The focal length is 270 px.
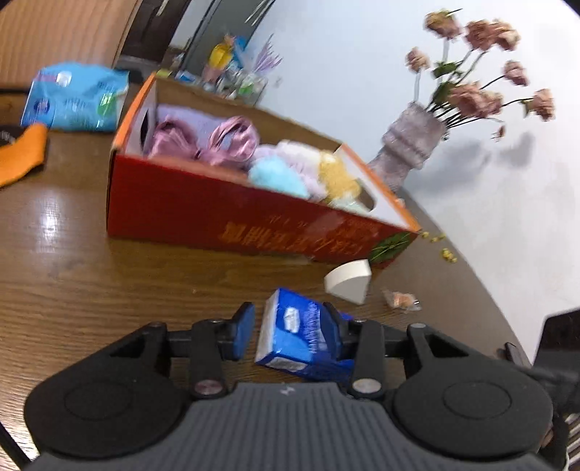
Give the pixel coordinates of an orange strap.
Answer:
(21,155)

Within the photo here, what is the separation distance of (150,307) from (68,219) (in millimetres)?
98

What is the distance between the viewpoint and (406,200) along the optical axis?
0.732 m

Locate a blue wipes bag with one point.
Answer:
(76, 98)

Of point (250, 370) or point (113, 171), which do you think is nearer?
point (113, 171)

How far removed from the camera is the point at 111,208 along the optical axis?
0.150 m

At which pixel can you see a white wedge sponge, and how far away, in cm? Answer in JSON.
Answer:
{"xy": [348, 280], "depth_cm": 24.3}

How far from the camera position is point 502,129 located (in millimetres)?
510

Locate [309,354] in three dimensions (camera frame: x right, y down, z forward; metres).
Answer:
(0.012, 0.066, 0.149)

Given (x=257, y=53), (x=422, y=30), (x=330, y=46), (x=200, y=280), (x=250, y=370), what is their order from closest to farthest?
(x=250, y=370) < (x=200, y=280) < (x=422, y=30) < (x=330, y=46) < (x=257, y=53)

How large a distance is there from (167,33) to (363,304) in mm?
4730

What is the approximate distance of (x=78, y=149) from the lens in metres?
0.206

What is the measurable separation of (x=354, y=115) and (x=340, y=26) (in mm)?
689

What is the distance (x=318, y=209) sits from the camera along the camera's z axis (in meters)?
0.214

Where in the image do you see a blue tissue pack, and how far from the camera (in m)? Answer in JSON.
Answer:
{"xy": [302, 335], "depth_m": 0.159}

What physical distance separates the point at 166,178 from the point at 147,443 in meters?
0.144

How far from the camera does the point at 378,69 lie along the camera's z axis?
99.0 centimetres

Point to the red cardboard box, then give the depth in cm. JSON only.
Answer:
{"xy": [203, 217], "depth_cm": 18.4}

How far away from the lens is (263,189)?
181 mm

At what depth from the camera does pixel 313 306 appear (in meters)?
0.182

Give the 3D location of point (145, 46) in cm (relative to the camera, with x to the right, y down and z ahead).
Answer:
(-225.5, -307.5, 298.2)

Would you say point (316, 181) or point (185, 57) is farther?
point (185, 57)
